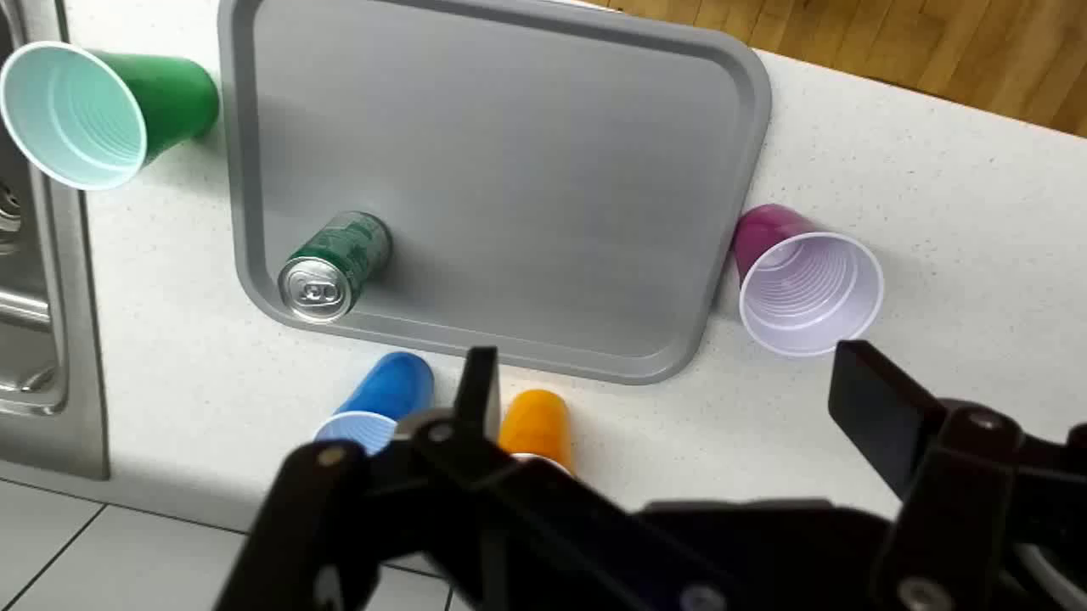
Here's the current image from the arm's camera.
Q1. After swapping the purple cup near column 809, row 270 with the blue cup near column 394, row 393, is the purple cup near column 809, row 270 on the left or right side of the blue cup near column 394, row 393, as seen by the camera?
a: right b: left
A1. b: left

Q2. Compared with the spot now at the image centre, does the can near column 341, row 255 slip out of the picture earlier or later when the camera turns left?
a: later b: earlier
A2. a: later

Q3. Claim one: the blue cup near column 394, row 393 sits left of the purple cup near column 809, row 270. Claim two: the blue cup near column 394, row 393 sits right of the purple cup near column 809, row 270. Which claim is false, the second claim or the first claim?
a: the first claim b: the second claim
A3. b: the second claim

Q4. Counting the orange cup near column 533, row 434 and the can near column 341, row 255, how many lie further right in the image than the can near column 341, row 255: none or one?
a: none b: one
A4. b: one

